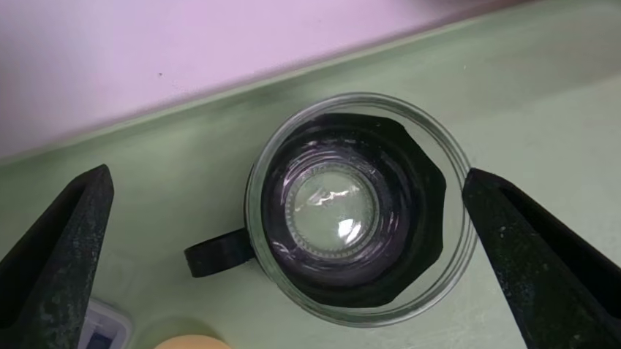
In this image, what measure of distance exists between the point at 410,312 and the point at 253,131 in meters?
0.10

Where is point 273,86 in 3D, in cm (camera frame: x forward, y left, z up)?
(20.3, 1.6, 3.7)

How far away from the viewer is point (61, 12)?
197mm

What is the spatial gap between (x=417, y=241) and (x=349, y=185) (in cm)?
3.9

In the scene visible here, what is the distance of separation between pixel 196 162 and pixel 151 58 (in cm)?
5.0

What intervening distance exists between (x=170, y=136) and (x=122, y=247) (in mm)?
50

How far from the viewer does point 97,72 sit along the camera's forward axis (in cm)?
19.6

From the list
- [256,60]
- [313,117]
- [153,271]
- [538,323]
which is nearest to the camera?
[538,323]

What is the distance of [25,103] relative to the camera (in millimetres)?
189

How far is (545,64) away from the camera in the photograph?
23.0 cm

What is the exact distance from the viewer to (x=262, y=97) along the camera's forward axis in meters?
0.20

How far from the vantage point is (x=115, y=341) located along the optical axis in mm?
171

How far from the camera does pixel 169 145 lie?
195 millimetres

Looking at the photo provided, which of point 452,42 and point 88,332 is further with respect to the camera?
point 452,42

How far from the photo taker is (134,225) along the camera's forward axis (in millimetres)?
189

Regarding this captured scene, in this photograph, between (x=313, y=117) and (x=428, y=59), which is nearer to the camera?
(x=313, y=117)

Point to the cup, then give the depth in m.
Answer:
(360,210), 0.206 m

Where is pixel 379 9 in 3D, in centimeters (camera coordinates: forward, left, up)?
(22.1, -3.0, 7.4)
